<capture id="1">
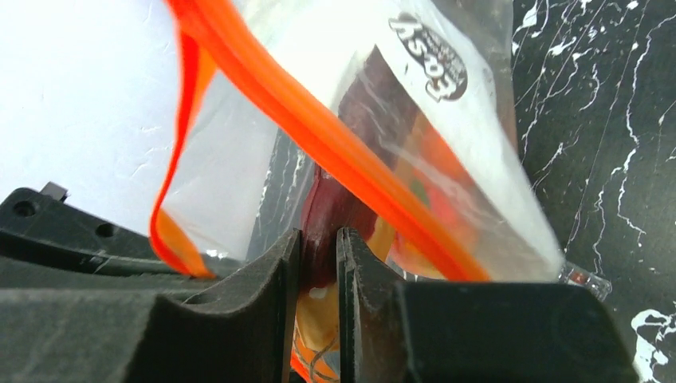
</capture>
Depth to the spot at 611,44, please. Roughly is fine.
about 28 cm
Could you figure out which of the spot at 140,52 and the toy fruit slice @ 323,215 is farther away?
the spot at 140,52
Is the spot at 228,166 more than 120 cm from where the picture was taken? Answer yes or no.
no
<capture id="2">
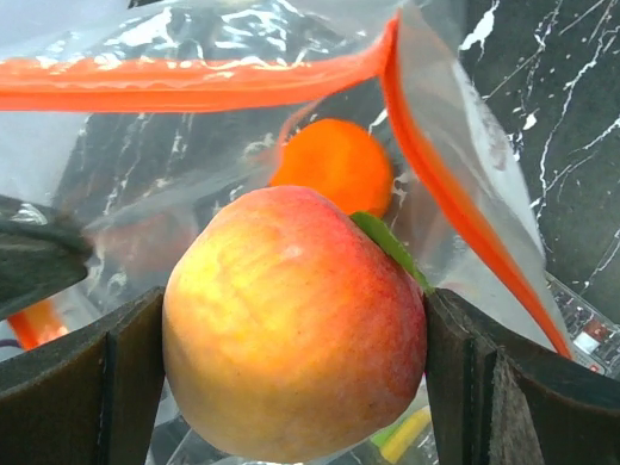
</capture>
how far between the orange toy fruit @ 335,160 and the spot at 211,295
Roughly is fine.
about 18 cm
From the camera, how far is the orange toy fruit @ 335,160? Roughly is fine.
about 28 cm
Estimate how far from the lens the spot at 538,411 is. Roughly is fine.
about 7 cm
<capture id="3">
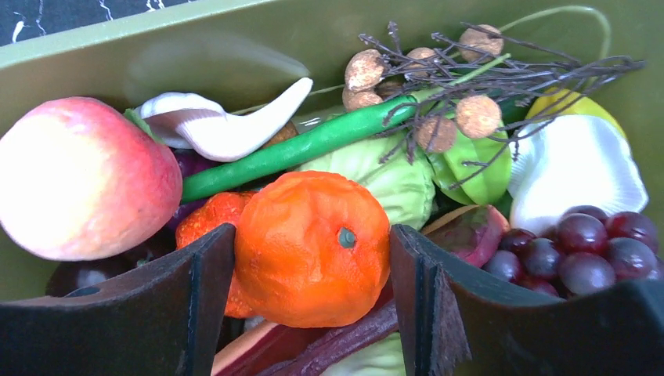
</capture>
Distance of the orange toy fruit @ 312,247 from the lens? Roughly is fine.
about 13 cm
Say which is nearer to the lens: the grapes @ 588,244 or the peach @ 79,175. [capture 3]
the peach
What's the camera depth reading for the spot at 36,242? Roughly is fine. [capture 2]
about 12 cm
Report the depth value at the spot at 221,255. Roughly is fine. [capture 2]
about 12 cm
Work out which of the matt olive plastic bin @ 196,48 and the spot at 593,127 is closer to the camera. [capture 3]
the matt olive plastic bin @ 196,48
